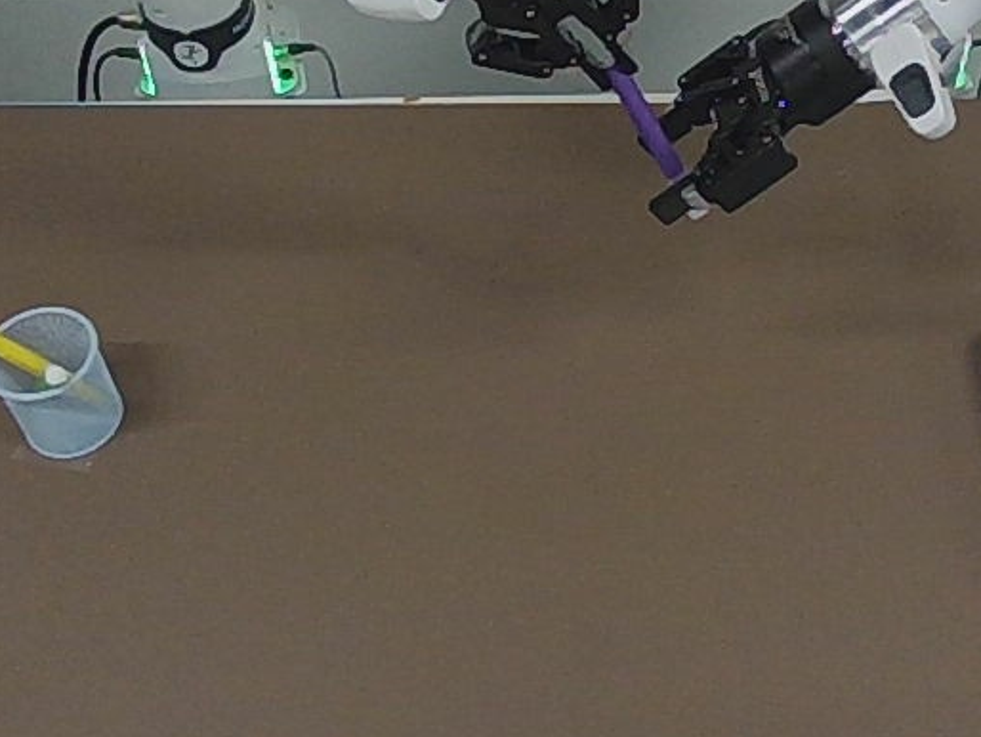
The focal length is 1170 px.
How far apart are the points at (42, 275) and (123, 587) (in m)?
0.339
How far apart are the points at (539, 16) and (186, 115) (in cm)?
61.4
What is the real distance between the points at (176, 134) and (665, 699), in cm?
74.8
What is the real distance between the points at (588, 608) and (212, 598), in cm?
29.5
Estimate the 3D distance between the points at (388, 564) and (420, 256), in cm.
31.3
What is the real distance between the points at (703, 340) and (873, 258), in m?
0.198
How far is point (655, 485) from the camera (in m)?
0.986
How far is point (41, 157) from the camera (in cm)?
118.2
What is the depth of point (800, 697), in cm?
88.5
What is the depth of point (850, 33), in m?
0.747
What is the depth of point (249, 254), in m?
1.119
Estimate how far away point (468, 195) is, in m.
1.170
